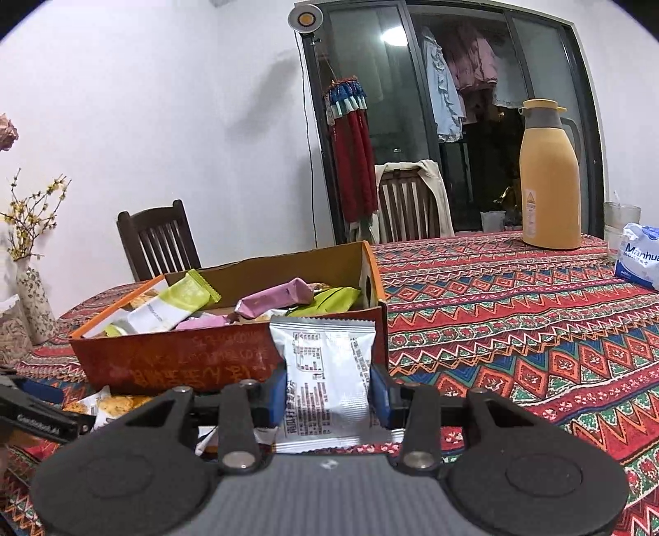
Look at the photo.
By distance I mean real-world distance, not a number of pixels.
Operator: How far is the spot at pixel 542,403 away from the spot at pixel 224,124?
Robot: 2123 mm
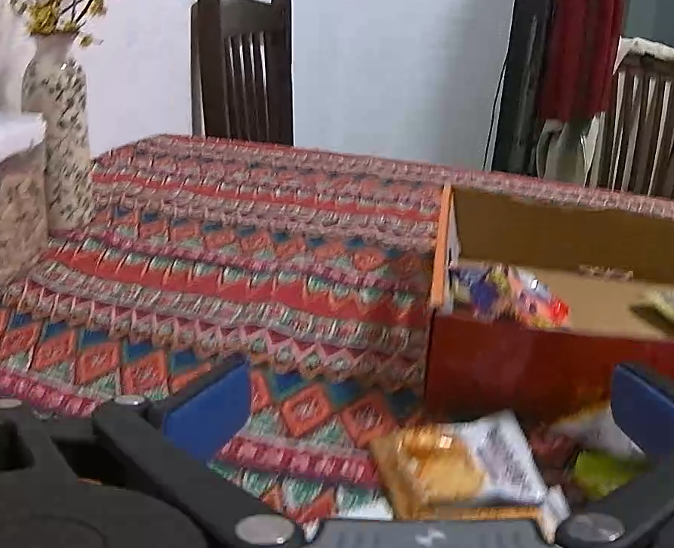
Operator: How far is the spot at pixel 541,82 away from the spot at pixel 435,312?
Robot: 1517 mm
